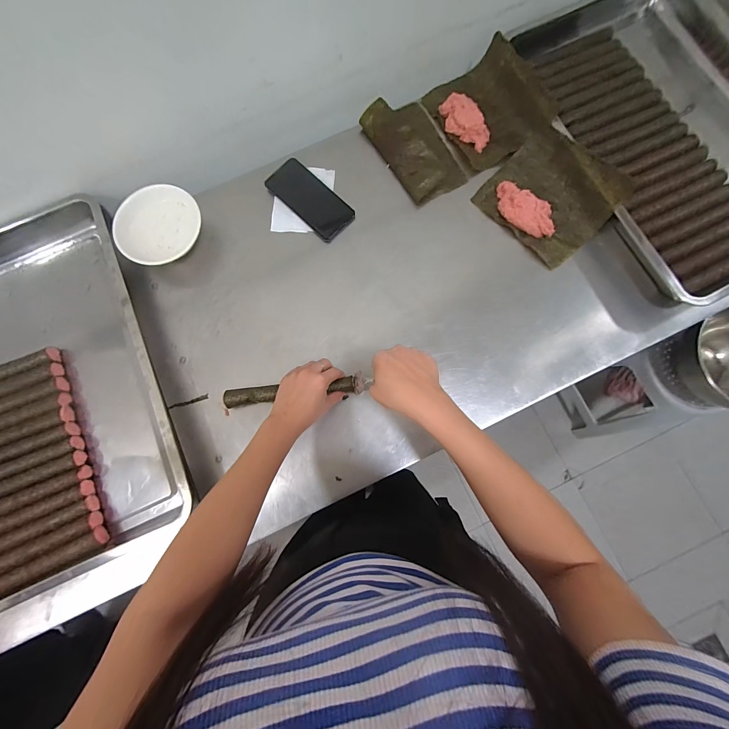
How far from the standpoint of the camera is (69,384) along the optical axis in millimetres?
524

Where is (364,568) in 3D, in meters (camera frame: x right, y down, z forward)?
(0.000, 0.197, 0.306)

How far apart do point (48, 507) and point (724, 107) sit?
4.516 ft

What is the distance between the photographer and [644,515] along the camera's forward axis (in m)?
1.179

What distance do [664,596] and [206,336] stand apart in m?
1.701

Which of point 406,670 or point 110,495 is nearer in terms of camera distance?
point 406,670

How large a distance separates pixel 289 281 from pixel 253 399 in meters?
0.214

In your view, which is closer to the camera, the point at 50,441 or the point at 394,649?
the point at 394,649

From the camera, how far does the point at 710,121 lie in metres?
0.640

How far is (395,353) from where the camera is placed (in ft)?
1.243

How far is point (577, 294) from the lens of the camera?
537mm

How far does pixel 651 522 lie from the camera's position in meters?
1.172

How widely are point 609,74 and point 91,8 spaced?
2.678 ft

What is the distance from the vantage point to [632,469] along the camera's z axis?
3.925 ft

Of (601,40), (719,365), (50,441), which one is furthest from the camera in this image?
(719,365)

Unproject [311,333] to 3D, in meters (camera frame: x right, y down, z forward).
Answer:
(-0.091, -0.053, 0.542)

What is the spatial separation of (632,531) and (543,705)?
57.24 inches

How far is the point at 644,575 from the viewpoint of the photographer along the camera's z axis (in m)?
1.150

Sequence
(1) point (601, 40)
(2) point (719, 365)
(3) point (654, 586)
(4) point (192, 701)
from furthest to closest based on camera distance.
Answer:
1. (3) point (654, 586)
2. (2) point (719, 365)
3. (1) point (601, 40)
4. (4) point (192, 701)

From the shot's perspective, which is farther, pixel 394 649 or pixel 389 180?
pixel 389 180

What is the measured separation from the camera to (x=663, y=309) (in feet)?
1.719

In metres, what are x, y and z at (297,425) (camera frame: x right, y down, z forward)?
(-0.088, 0.080, 0.416)

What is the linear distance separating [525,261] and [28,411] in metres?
0.843
